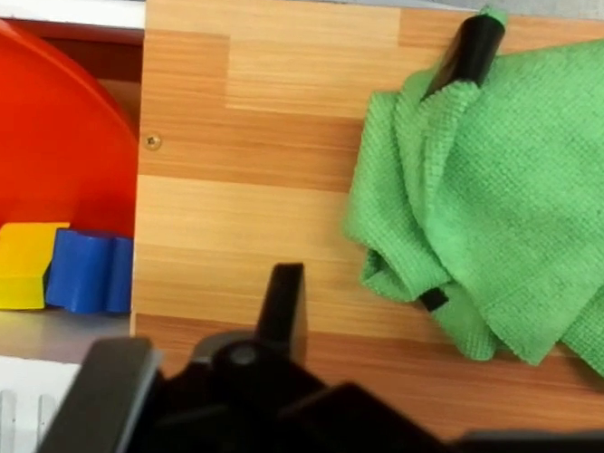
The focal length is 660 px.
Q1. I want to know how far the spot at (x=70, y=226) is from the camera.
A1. 391mm

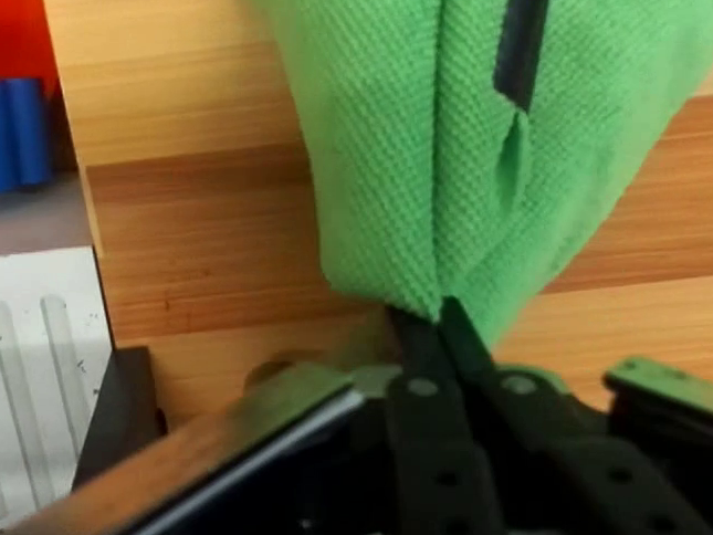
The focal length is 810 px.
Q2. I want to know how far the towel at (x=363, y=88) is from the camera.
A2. 153mm

